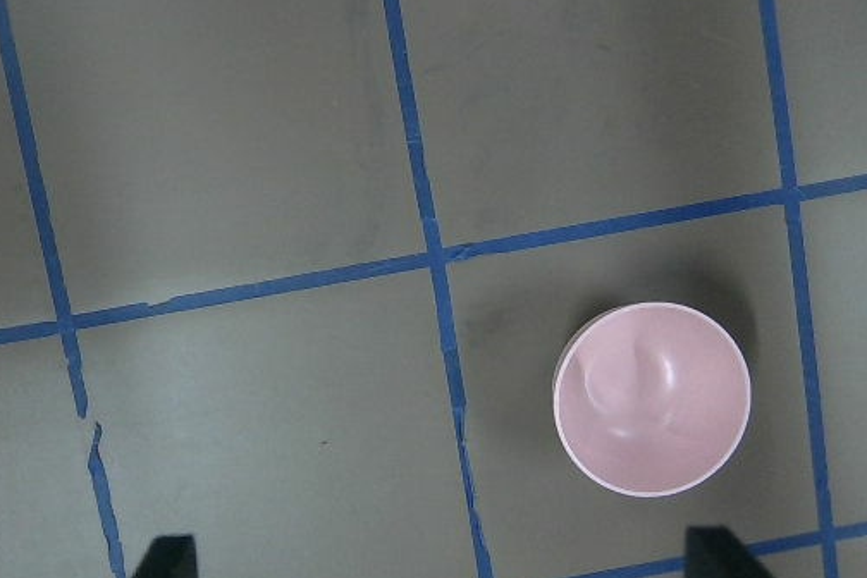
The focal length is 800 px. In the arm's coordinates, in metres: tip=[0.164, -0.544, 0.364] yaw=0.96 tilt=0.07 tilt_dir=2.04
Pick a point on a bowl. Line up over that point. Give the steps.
Bowl: pixel (651, 381)
Spot straight below the gripper: (382, 326)
Offset right in the image: about 0.178 m
Offset up in the image: about -0.041 m
Image right, in the arm's axes = (cos(yaw), sin(yaw)) = (cos(0.96), sin(0.96)) = (0.574, 0.819)
Image up, in the arm's axes = (-sin(yaw), cos(yaw)) = (-0.819, 0.574)
Move = offset right * image right + offset up * image up = 0.178 * (0.574, 0.819) + (-0.041) * (-0.819, 0.574) = (0.136, 0.122) m
Target = tip + move = (0.164, -0.544) + (0.136, 0.122) = (0.300, -0.422) m
Distance to move = sqrt(0.136^2 + 0.122^2) = 0.183 m
Lined up to begin with (within 0.02 m)? 0.183 >= 0.02, so no
